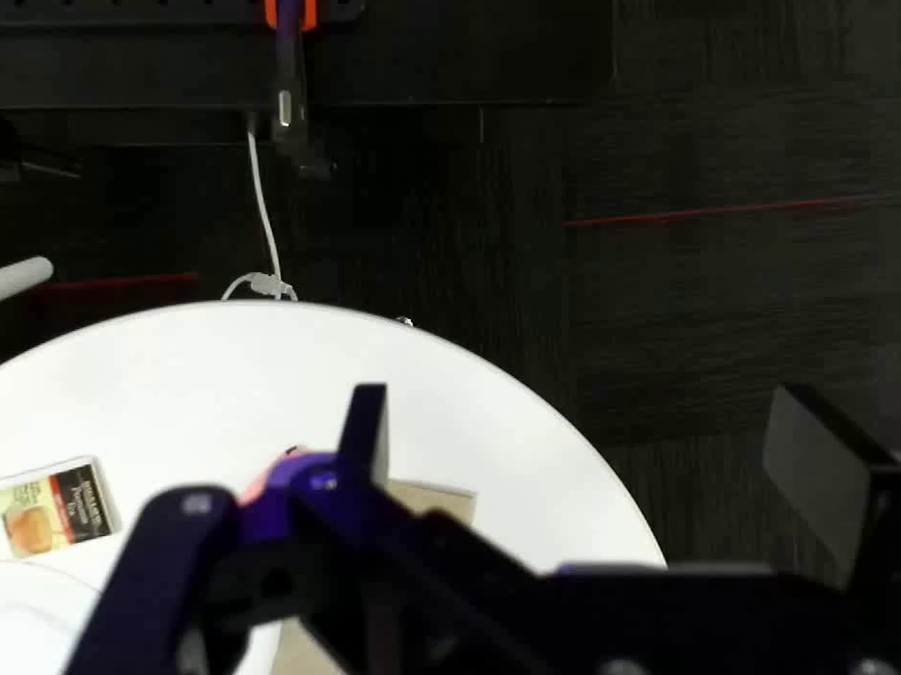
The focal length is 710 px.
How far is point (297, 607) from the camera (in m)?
0.117
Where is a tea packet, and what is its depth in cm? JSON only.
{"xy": [56, 506], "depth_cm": 43.6}
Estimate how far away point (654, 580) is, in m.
0.094
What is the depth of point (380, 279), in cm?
115.3
